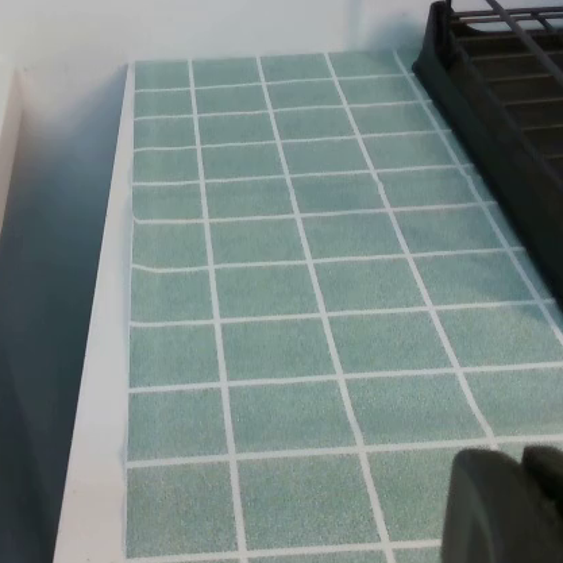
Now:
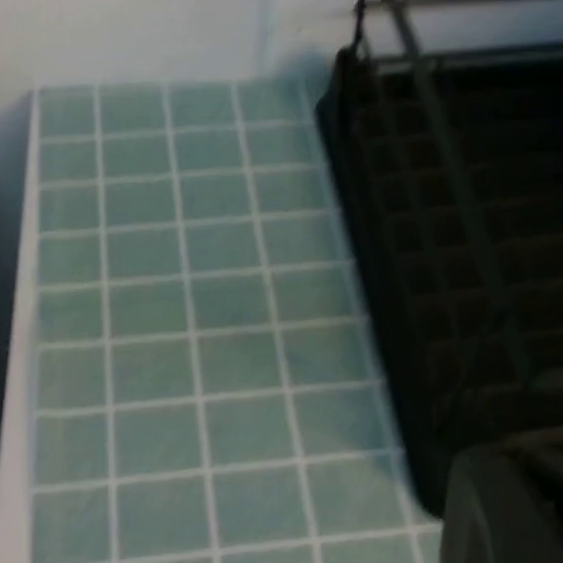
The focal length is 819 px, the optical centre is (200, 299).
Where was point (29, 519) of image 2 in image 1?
[123, 347]
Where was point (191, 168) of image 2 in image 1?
[286, 106]
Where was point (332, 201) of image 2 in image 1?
[438, 125]
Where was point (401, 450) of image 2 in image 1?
[551, 301]
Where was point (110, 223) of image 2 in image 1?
[205, 142]
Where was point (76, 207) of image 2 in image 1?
[171, 132]
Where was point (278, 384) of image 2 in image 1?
[397, 251]
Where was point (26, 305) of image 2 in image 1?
[120, 196]
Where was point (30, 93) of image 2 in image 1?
[124, 67]
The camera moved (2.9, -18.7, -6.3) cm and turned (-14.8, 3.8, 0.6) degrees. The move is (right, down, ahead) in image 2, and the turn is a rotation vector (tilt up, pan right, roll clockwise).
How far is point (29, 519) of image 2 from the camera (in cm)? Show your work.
In image 1: (123, 347)
Lens distortion: small
With the camera's turn undone = (123, 347) rotated by (14.8, -3.8, -0.6) degrees = (65, 134)
Disparity in y = 134 − 519 = -385 px
Pixels from centre = 134 − 299 = -165 px
Depth = (focal length × move down − pixels from centre × move ahead) ÷ disparity = (819 × (-18.7) − (-165) × (-6.3)) ÷ (-385) = (-15315.3 − 1039.5) ÷ (-385) = -16354.8 ÷ (-385) = 42.5 cm
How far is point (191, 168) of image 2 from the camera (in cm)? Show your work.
In image 1: (286, 106)
Lens distortion: small
With the camera's turn undone = (286, 106) rotated by (14.8, -3.8, -0.6) degrees = (234, -137)
Disparity in y = -137 − 168 = -305 px
Pixels from centre = -137 − 299 = -436 px
Depth = (focal length × move down − pixels from centre × move ahead) ÷ disparity = (819 × (-18.7) − (-436) × (-6.3)) ÷ (-305) = (-15315.3 − 2746.8) ÷ (-305) = -18062.1 ÷ (-305) = 59.2 cm
